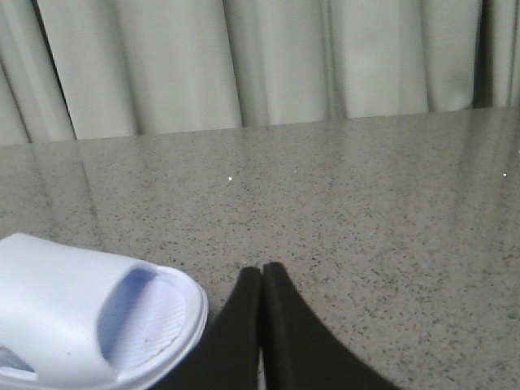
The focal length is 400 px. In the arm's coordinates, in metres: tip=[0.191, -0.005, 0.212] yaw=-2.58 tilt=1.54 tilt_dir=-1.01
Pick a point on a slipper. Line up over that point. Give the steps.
Slipper: at (74, 309)
Going straight down, the gripper lands: below the image
Gap right in the image ≈ -0.098 m
Gap up in the image ≈ 0.065 m
Image right, in the arm's axes = (cos(yaw), sin(yaw)) = (cos(-2.58), sin(-2.58)) = (-0.846, -0.533)
Image up, in the arm's axes = (-sin(yaw), cos(yaw)) = (0.533, -0.846)
Move = gap right × image right + gap up × image up = -0.098 × (-0.846, -0.533) + 0.065 × (0.533, -0.846) = (0.118, -0.003) m
Goal = tip + move = (0.191, -0.005) + (0.118, -0.003) = (0.309, -0.008) m
Distance to move = √(0.118² + (-0.003)²) = 0.118 m
Lined up before moving (within 0.02 m)? 0.118 ≥ 0.02, so no
